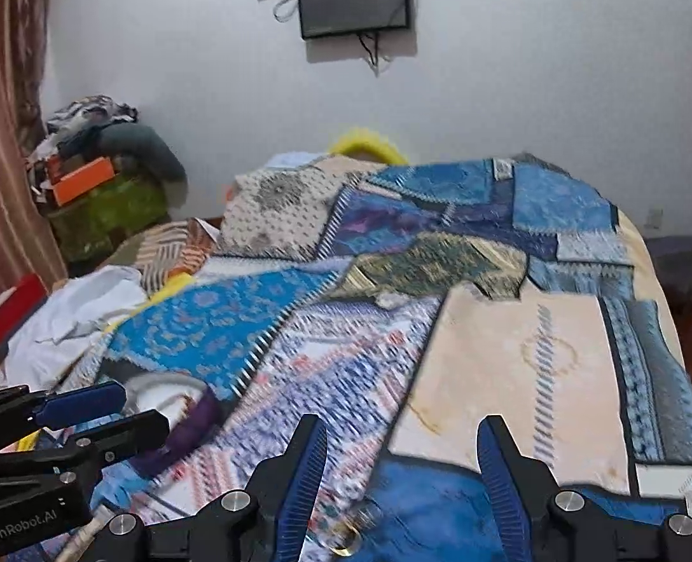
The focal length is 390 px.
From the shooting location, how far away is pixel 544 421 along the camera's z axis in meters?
0.245

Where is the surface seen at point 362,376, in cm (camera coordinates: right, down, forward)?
(1.1, 7.0, 28.6)

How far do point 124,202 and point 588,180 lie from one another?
1959 millimetres

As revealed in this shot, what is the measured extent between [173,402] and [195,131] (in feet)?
5.377

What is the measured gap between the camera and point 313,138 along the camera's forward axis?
155.0 centimetres

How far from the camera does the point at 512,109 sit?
1283 mm

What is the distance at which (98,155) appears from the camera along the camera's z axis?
1386 millimetres

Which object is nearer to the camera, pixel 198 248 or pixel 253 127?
pixel 198 248

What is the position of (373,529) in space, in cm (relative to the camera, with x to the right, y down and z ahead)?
(1.1, 13.2, 18.0)

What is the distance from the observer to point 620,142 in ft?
3.956

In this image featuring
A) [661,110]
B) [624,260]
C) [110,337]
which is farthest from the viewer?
[661,110]

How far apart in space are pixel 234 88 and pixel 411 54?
29.14 inches

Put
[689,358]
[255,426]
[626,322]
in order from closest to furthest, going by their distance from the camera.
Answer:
[255,426] → [626,322] → [689,358]

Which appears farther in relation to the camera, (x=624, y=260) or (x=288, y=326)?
(x=624, y=260)

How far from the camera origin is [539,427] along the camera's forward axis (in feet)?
0.788

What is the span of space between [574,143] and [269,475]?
160.2 centimetres

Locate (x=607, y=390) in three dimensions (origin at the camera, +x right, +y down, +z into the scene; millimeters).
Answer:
(207, 83, 253)

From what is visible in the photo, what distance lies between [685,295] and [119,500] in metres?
1.698

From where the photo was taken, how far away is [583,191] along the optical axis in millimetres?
664

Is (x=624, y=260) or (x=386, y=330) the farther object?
(x=624, y=260)

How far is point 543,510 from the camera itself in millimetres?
65

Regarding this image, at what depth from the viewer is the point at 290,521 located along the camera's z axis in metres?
0.075

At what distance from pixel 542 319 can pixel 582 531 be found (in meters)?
0.332
